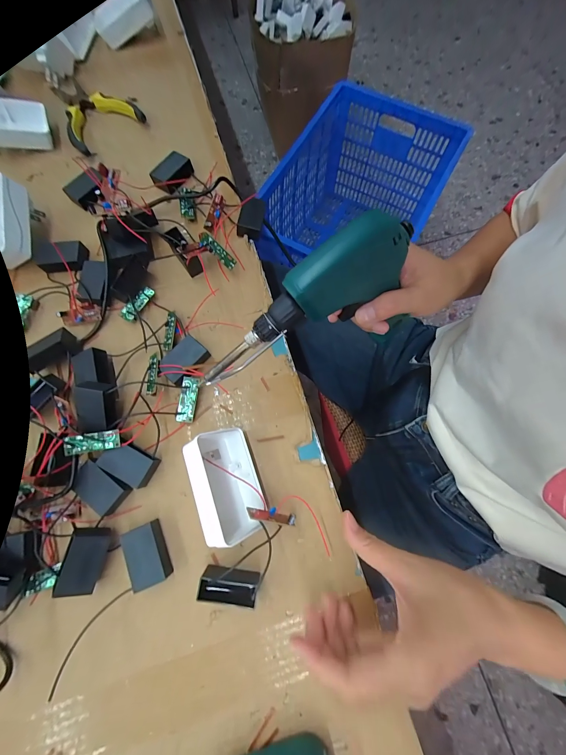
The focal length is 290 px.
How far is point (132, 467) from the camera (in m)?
0.266
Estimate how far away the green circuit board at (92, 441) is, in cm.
26.4
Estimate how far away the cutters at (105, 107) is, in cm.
39.8
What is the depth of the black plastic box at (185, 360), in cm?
30.0
